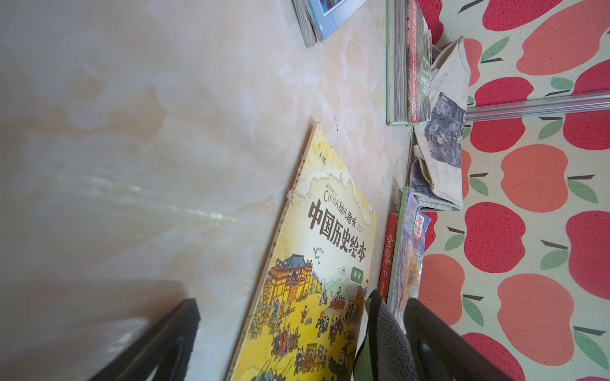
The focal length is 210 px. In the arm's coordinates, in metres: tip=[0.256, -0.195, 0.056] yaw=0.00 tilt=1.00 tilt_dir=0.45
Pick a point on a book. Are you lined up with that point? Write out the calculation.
Book: pixel (297, 342)
Spot straight below the gripper: (239, 278)
Gap right in the image ≈ 0.045 m
Gap up in the image ≈ -0.064 m
Image right, in the arm's axes = (cos(yaw), sin(yaw)) = (cos(0.00), sin(0.00)) = (1.000, 0.000)
Image up, in the arm's axes = (-sin(yaw), cos(yaw)) = (0.000, 1.000)
Move = gap right · image right + gap up · image up = 0.045 · (1.000, 0.000) + (-0.064) · (0.000, 1.000) = (0.045, -0.064) m
Goal = tip + move = (0.256, -0.195) + (0.045, -0.064) = (0.301, -0.259) m
Distance to move = √(0.045² + (-0.064)²) = 0.078 m
Lined up (within 0.02 m)? 0.078 ≥ 0.02, so no
